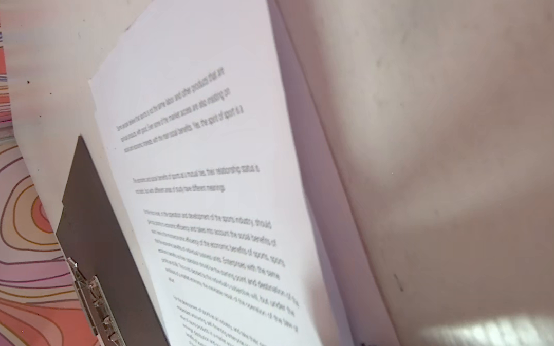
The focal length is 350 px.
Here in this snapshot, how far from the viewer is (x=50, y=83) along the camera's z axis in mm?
355

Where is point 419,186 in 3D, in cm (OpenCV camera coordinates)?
(3.1, 0.3, 7.2)

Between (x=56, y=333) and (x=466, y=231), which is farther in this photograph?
(x=56, y=333)

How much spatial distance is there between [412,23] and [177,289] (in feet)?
0.664

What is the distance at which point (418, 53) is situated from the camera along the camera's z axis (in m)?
0.064

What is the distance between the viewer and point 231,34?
10.2cm

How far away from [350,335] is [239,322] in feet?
0.216

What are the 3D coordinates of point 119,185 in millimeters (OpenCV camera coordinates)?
(-112, 8, 268)

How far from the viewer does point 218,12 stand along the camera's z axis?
105mm

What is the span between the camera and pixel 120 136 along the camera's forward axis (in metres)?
0.224

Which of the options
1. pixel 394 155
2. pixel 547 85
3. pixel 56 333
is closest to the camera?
pixel 547 85

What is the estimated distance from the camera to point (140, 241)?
0.262 meters

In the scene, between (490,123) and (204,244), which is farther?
(204,244)

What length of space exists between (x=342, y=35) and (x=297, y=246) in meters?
0.062

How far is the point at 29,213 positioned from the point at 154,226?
2.589 feet

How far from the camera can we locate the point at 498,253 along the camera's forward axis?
6.3 cm

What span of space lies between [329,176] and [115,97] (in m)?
0.159

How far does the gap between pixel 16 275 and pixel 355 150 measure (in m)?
0.951

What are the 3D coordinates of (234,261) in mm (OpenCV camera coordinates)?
(-17, 34, 144)

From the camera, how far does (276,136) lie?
10.1cm

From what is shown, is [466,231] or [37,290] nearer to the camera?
[466,231]

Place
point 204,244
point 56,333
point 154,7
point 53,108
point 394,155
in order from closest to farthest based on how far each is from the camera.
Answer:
1. point 394,155
2. point 154,7
3. point 204,244
4. point 53,108
5. point 56,333

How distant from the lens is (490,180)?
60 millimetres
